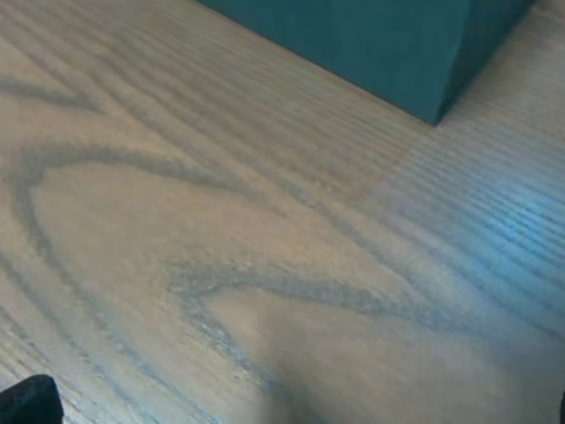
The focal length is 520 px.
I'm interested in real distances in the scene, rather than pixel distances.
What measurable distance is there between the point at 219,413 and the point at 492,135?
165 millimetres

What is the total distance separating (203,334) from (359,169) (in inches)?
3.75

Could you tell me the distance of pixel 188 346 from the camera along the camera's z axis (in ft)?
0.61

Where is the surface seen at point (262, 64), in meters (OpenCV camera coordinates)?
(-0.009, -0.073, 0.257)

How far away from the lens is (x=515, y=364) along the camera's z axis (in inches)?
7.01

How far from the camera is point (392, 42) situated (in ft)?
0.70

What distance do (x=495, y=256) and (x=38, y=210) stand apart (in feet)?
0.62

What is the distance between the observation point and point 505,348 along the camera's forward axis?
0.18 m

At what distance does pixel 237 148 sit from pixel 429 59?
0.09 meters

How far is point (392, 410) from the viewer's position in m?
0.17

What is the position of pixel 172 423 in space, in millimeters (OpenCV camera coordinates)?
(-37, 72, 174)

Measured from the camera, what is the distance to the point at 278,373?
180 millimetres

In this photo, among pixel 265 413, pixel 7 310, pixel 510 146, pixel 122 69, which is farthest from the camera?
pixel 122 69

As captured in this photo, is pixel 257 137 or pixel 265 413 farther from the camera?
pixel 257 137

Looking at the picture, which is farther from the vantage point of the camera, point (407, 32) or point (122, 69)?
point (122, 69)

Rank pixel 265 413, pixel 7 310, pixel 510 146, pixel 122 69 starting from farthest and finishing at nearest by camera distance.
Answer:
pixel 122 69
pixel 510 146
pixel 7 310
pixel 265 413

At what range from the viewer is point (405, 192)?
0.22 m

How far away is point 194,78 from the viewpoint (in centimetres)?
25.4

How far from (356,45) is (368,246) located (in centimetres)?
9.1

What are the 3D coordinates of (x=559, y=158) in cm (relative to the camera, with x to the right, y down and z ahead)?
(12.3, -2.4, 22.2)

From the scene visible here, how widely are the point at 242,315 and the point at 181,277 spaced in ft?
0.10

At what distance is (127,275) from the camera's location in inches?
7.97

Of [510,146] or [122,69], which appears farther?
[122,69]
